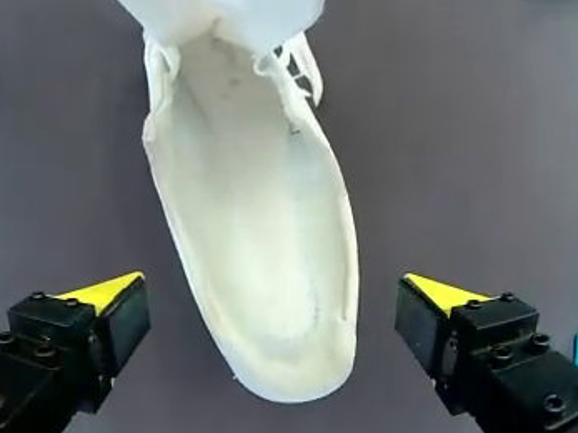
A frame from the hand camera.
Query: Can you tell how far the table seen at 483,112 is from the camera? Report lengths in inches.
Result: ~9.7 inches
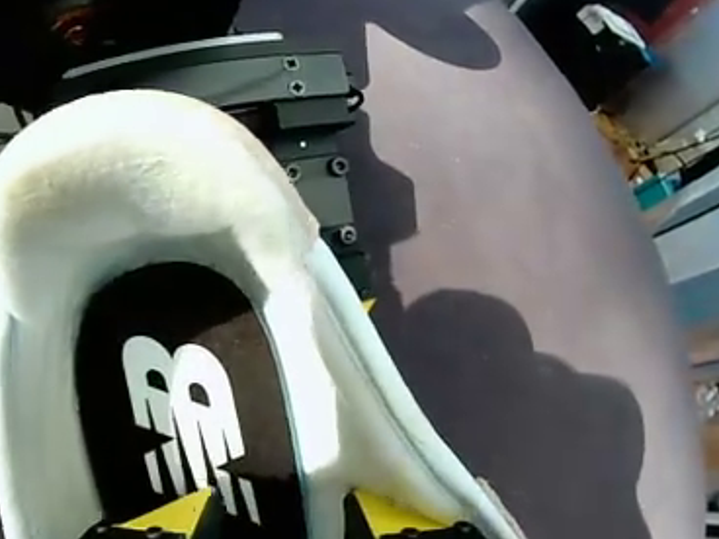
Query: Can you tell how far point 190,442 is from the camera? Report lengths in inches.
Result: ~3.8 inches
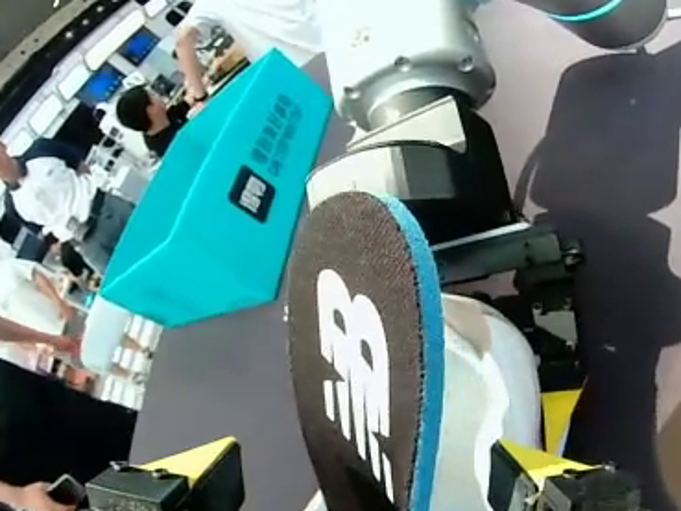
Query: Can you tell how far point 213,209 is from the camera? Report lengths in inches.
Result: ~15.4 inches
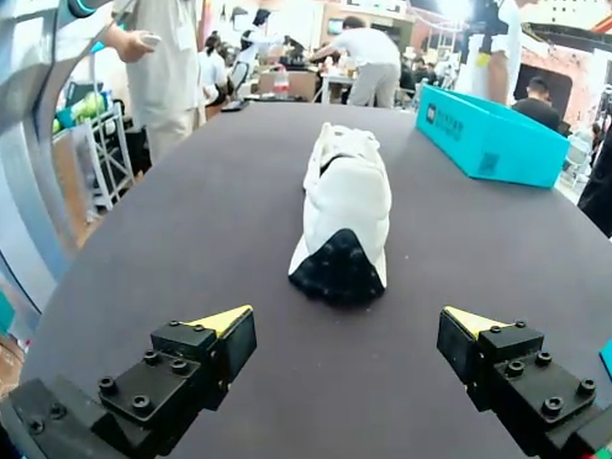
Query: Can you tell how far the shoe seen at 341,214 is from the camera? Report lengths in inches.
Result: ~7.1 inches
